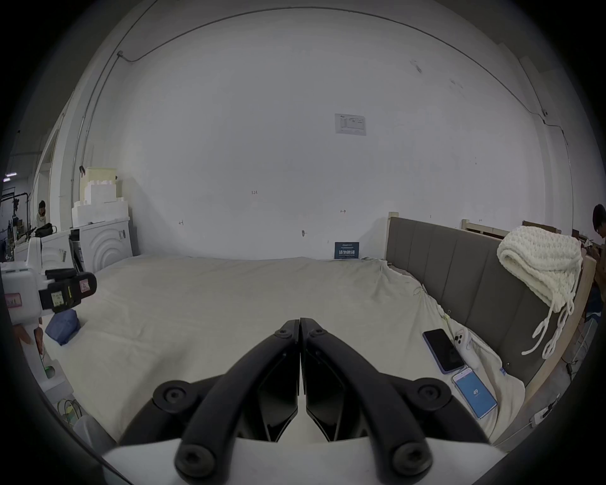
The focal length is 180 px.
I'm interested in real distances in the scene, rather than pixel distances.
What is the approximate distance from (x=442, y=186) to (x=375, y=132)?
712 millimetres

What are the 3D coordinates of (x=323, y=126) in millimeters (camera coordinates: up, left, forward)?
(808, -143, 1076)

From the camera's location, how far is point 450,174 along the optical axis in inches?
43.57

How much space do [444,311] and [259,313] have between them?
679mm

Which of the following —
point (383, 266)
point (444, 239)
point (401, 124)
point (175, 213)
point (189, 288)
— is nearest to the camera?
point (444, 239)

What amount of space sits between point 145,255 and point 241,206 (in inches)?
37.68

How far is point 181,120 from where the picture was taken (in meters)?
1.043

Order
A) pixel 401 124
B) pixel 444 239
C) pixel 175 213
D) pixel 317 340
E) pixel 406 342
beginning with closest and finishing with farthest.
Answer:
pixel 317 340 → pixel 406 342 → pixel 444 239 → pixel 401 124 → pixel 175 213

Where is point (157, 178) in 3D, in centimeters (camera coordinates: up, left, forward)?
(56.0, 126.3, 114.7)

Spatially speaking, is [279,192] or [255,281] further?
[279,192]

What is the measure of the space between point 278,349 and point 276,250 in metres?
1.202

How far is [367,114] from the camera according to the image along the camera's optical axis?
41.02 inches

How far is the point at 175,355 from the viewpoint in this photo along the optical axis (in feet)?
1.113

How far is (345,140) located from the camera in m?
1.096

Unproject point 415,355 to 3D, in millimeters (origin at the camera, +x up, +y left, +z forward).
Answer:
(-299, -298, 355)

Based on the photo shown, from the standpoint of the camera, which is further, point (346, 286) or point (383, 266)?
point (383, 266)

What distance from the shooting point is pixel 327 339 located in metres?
0.078

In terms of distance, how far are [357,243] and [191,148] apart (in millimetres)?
1474

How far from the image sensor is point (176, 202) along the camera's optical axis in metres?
1.194

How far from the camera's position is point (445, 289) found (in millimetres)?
517

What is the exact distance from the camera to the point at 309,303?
655 millimetres

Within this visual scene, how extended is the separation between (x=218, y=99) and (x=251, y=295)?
57.63 inches

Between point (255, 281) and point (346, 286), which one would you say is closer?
point (346, 286)
